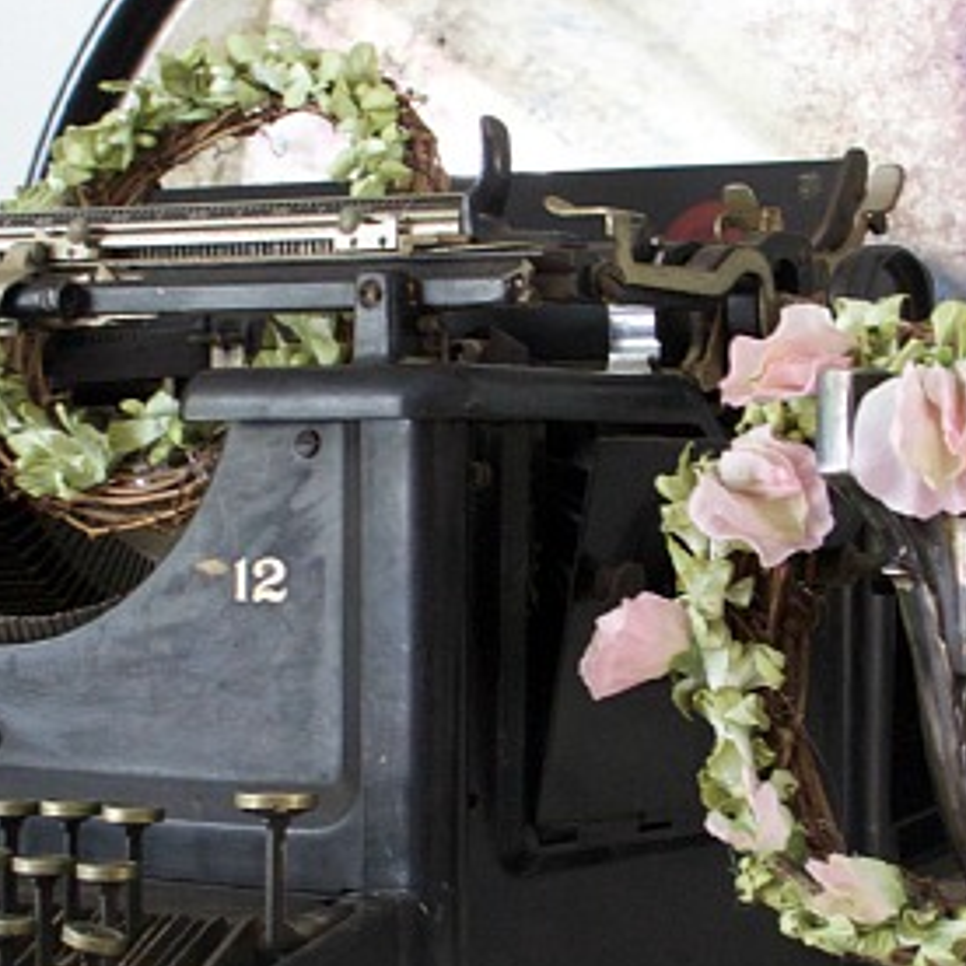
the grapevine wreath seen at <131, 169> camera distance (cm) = 139
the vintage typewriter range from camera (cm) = 124
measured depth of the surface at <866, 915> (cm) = 114
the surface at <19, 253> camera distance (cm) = 128
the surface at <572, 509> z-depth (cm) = 123
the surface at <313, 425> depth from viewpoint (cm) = 121
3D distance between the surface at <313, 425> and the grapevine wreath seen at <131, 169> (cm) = 21
